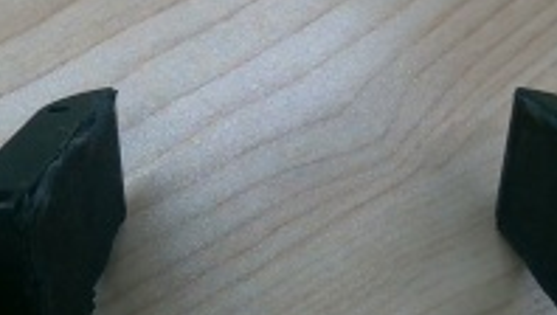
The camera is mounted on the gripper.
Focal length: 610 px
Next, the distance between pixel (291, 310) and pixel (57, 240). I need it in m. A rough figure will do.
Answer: 0.04 m.
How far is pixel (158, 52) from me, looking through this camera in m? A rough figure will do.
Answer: 0.12 m.
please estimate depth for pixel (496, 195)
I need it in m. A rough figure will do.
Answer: 0.11 m.
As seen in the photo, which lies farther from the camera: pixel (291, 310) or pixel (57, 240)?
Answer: Pixel (291, 310).
